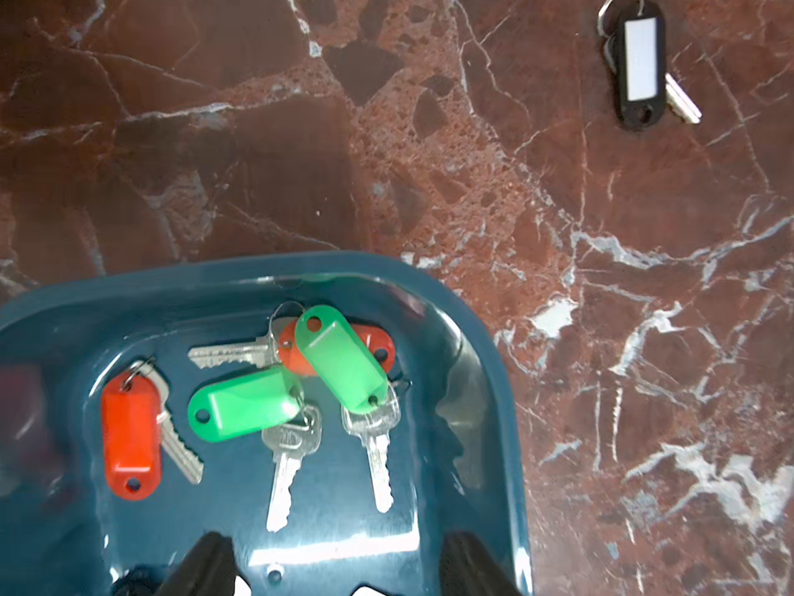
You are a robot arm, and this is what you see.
Q1. The green-tagged key seen at [345, 364] less wide than 1 cm? (yes/no)
A1. No

Q2. How long is the green-tagged key seen at [345, 364] in actual size, in cm?
A2. Approx. 4.7 cm

Q3. Camera distance of the white label seen at [639, 30], in cm?
A3. Approx. 17.6 cm

